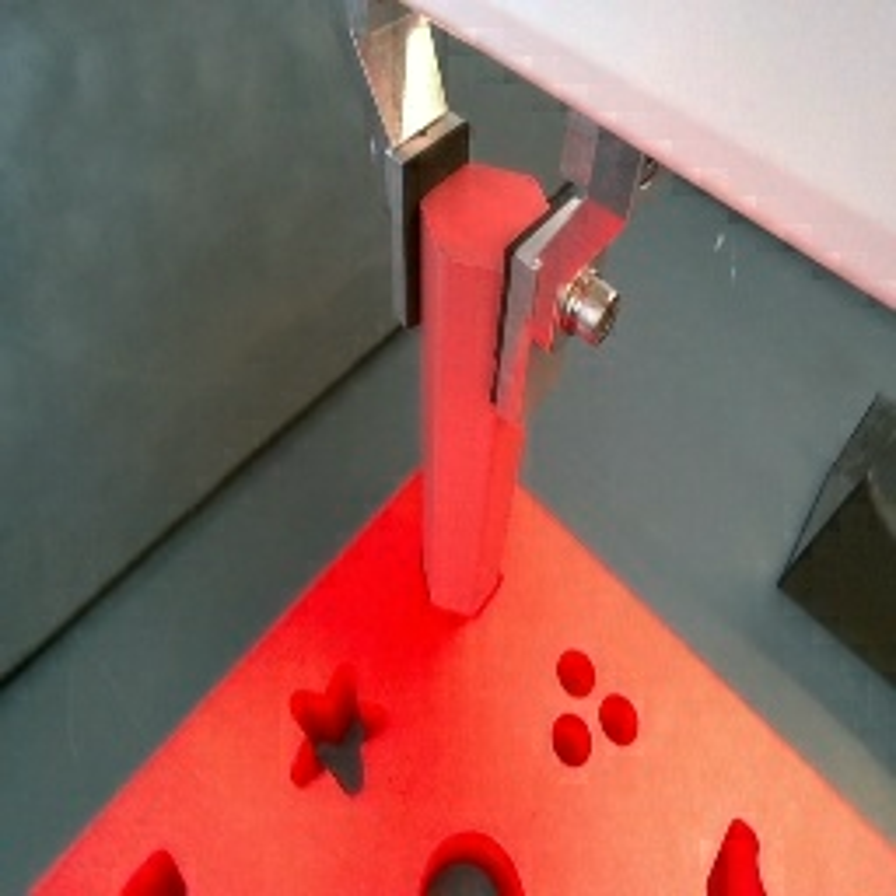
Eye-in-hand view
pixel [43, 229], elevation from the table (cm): 10.2
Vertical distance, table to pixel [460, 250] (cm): 18.6
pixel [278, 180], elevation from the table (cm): 7.9
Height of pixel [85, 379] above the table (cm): 6.1
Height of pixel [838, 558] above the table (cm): 3.7
